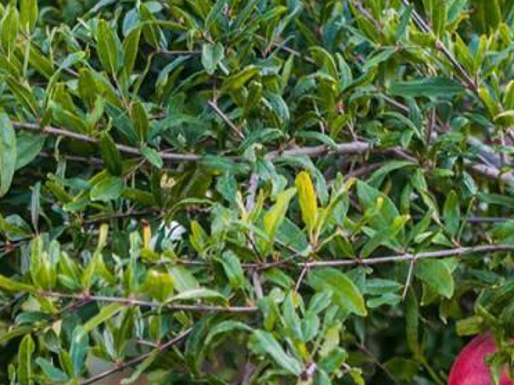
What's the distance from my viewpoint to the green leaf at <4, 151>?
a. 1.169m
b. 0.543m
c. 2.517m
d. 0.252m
a
